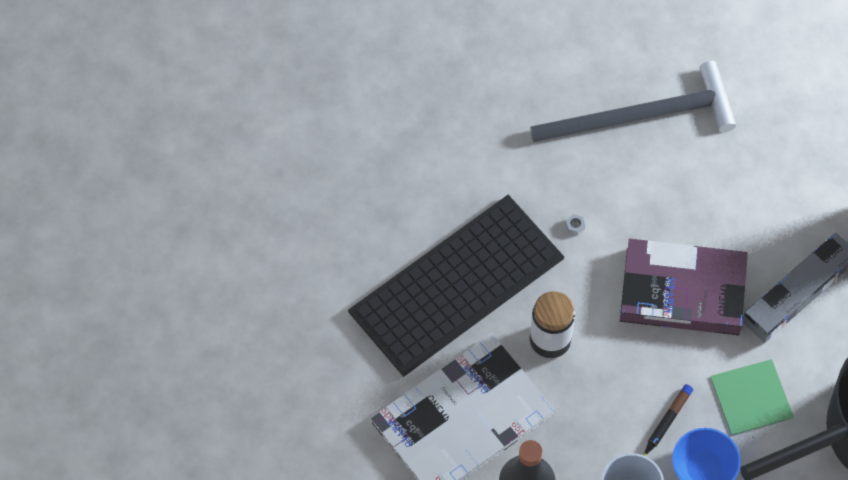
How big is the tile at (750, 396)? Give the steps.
True span ≈ 9.1 cm
Edge pixels: (722, 406), (781, 387)
Span in pixels = √((781 − 722)² + (406 − 387)²) = 62 px
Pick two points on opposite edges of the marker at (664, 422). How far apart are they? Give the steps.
True span ≈ 12.3 cm
Edge pixels: (644, 455), (689, 386)
Span in pixels = √((689 − 644)² + (455 − 386)²) = 82 px
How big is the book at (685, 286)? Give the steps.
True span ≈ 17.5 cm
Edge pixels: (624, 280), (744, 293)
Span in pixels = √((744 − 624)² + (293 − 280)²) = 121 px
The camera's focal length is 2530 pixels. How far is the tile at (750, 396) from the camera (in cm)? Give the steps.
Distance = focal length × true span / span in pixels = 2530 × 9.1 / 62 = 371.3 cm
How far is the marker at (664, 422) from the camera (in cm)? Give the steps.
Distance = focal length × true span / span in pixels = 2530 × 12.3 / 82 = 379.5 cm
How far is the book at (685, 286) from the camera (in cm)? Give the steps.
Distance = focal length × true span / span in pixels = 2530 × 17.5 / 121 = 365.9 cm
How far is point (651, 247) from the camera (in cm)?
370.0
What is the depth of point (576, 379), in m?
3.646
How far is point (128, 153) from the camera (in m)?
3.799
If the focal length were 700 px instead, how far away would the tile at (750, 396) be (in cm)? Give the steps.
Distance = focal length × true span / span in pixels = 700 × 9.1 / 62 = 102.7 cm
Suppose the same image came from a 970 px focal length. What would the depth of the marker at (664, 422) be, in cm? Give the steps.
Distance = focal length × true span / span in pixels = 970 × 12.3 / 82 = 145.5 cm
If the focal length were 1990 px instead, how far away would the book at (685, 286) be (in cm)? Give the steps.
Distance = focal length × true span / span in pixels = 1990 × 17.5 / 121 = 287.8 cm
